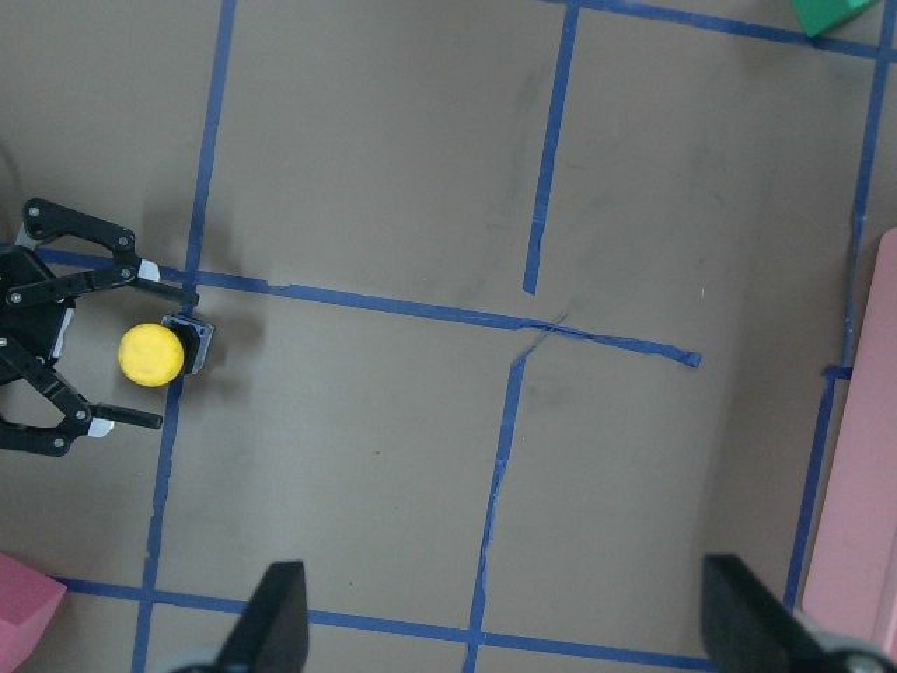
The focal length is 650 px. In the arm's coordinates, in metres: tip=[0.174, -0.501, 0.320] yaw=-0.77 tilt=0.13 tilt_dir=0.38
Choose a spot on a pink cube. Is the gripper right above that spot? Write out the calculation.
Pink cube: at (30, 595)
Spot straight below the gripper: (450, 422)
Gap right in the image ≈ -0.294 m
Gap up in the image ≈ -0.109 m
Image right, in the arm's axes = (cos(yaw), sin(yaw)) = (cos(-0.77), sin(-0.77)) = (0.718, -0.696)
Image up, in the arm's axes = (-sin(yaw), cos(yaw)) = (0.696, 0.718)
Move = gap right · image right + gap up · image up = -0.294 · (0.718, -0.696) + (-0.109) · (0.696, 0.718) = (-0.287, 0.126) m
Goal = tip + move = (0.174, -0.501) + (-0.287, 0.126) = (-0.113, -0.375) m
Distance to move = √((-0.287)² + 0.126²) = 0.313 m
Lined up (within 0.02 m)? 0.313 ≥ 0.02, so no
